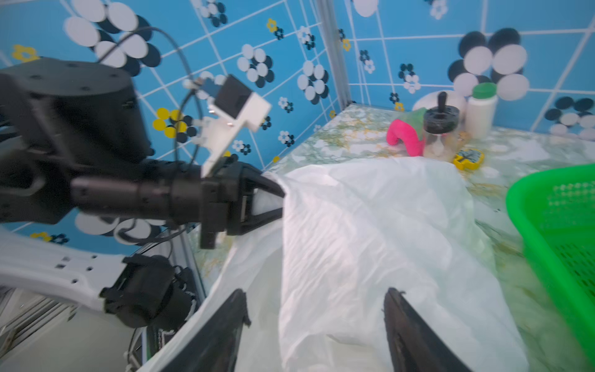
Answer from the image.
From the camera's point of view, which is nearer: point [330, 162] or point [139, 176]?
It's point [139, 176].
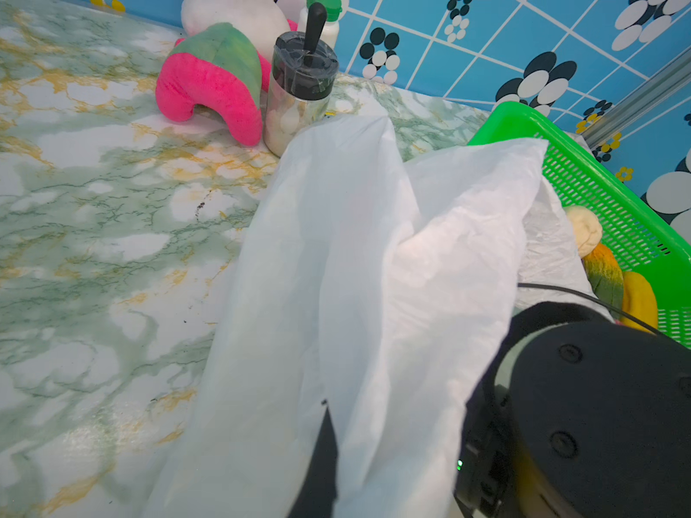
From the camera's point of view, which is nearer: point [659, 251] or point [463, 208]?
It's point [463, 208].
